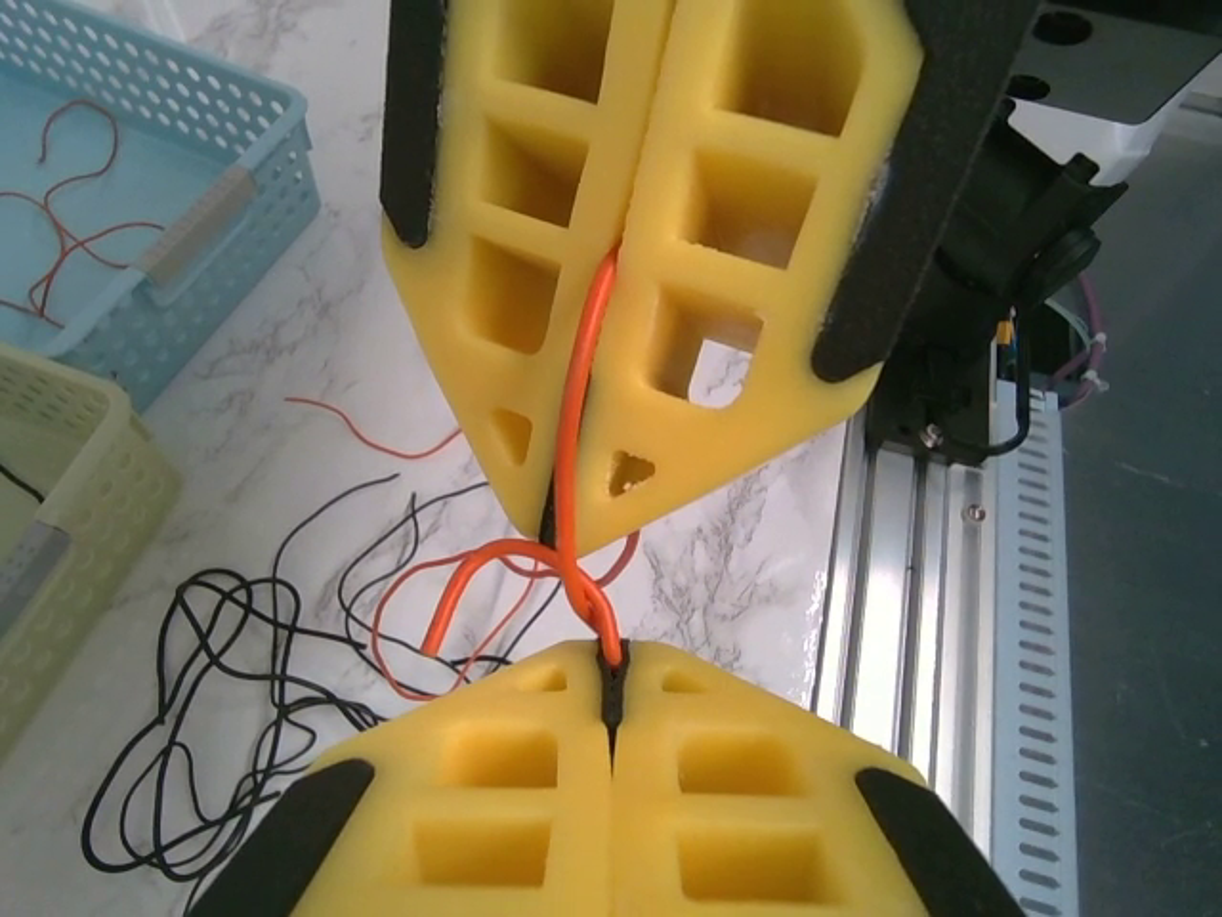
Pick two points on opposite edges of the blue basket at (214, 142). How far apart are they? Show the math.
Actual size ≈ 21.2 cm
Edge pixels: (159, 39), (159, 392)
Size in pixels = 392 - 39 = 353 px
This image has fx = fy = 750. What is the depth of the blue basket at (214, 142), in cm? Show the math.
Distance from the camera = focal length · actual size / size in pixels = 750 · 21.2 / 353 = 45.0 cm
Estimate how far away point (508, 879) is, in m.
0.061
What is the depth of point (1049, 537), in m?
0.417
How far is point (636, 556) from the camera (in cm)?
39.4
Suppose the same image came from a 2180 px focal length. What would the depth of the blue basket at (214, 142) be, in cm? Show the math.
Distance from the camera = focal length · actual size / size in pixels = 2180 · 21.2 / 353 = 130.9 cm
